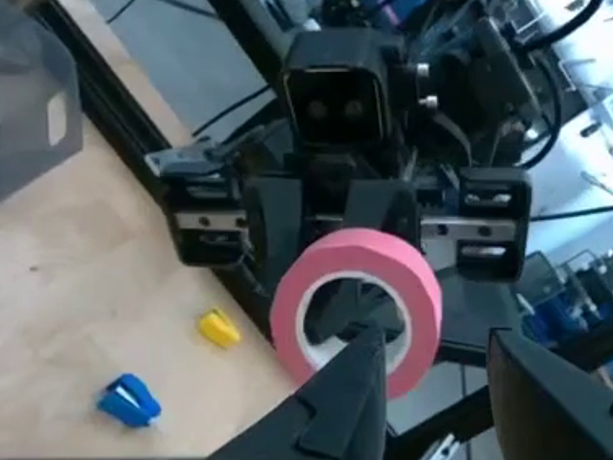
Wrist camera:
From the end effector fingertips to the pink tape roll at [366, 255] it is 7.4 cm.
